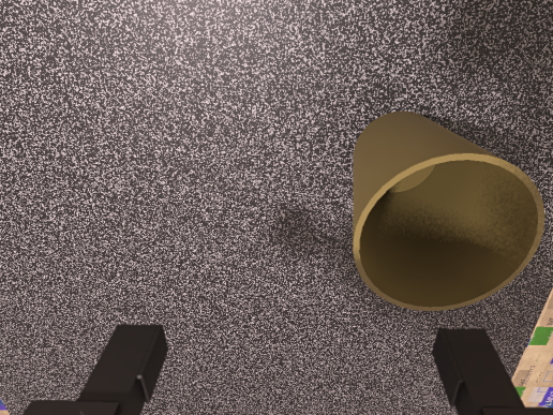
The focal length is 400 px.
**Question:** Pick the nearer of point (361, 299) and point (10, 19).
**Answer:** Between point (361, 299) and point (10, 19), the one closer to the camera is point (10, 19).

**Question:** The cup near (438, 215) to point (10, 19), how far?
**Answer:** From the cup near (438, 215) to point (10, 19) it is 295 millimetres.

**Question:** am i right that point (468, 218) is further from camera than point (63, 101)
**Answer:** no

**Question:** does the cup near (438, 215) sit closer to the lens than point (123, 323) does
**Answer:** yes

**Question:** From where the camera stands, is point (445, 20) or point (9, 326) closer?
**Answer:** Out of point (445, 20) and point (9, 326), closest to the camera is point (445, 20).

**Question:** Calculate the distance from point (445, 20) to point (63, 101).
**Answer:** Point (445, 20) and point (63, 101) sit about 252 millimetres from each other.

